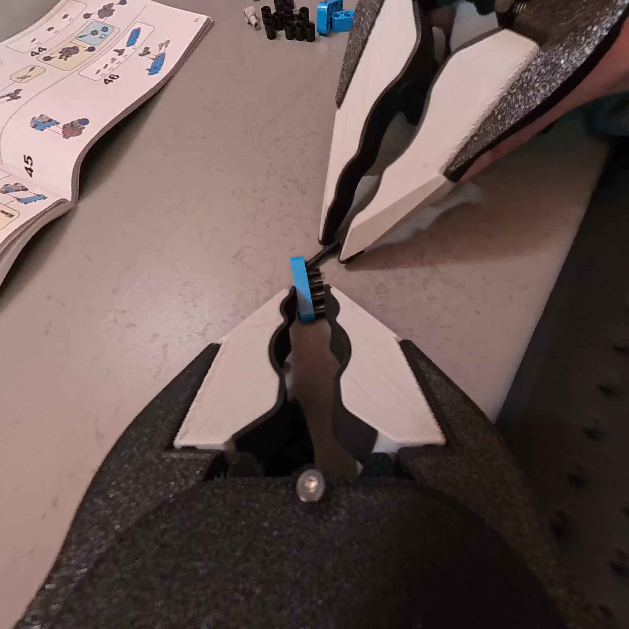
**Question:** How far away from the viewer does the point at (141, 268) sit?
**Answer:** 0.162m.

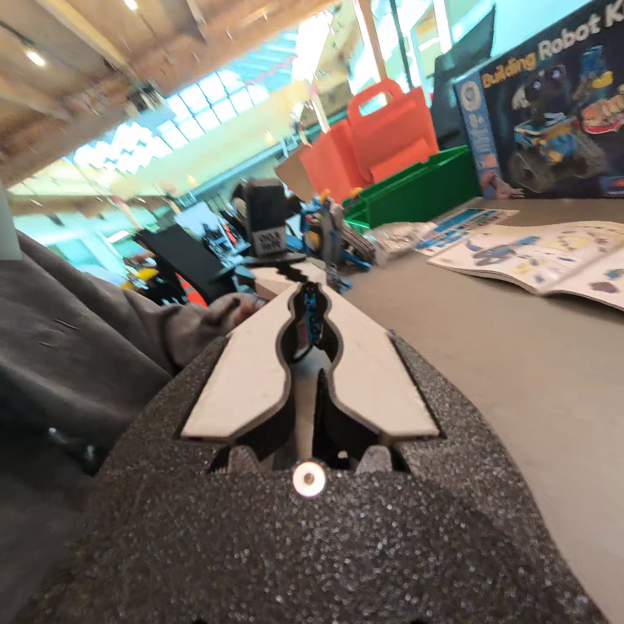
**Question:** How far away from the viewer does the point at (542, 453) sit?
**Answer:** 0.161m.

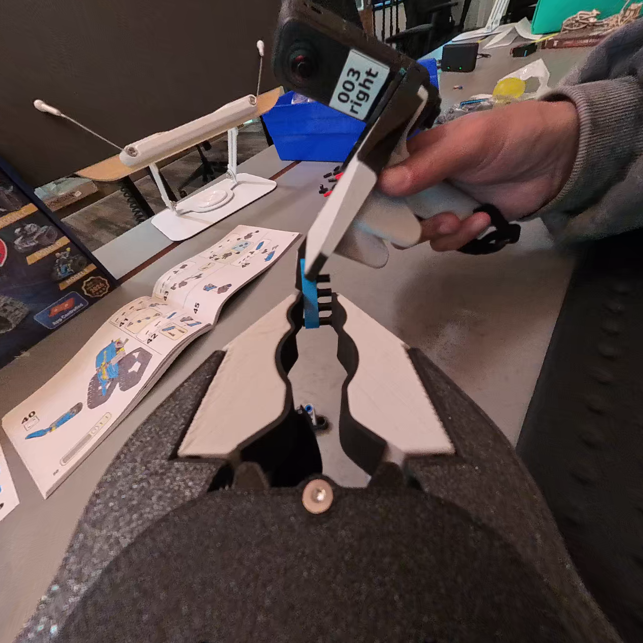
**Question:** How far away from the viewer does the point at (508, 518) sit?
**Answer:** 0.052m.

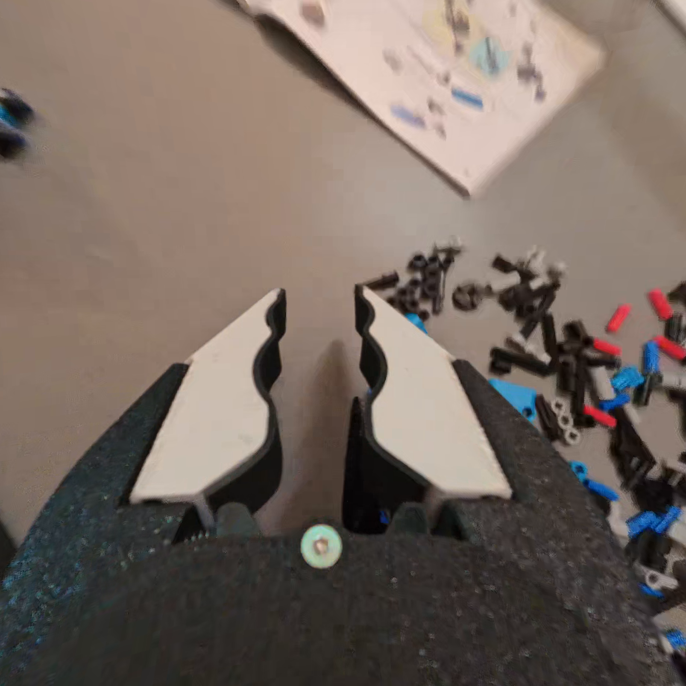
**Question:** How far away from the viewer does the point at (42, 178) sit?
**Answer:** 0.190m.

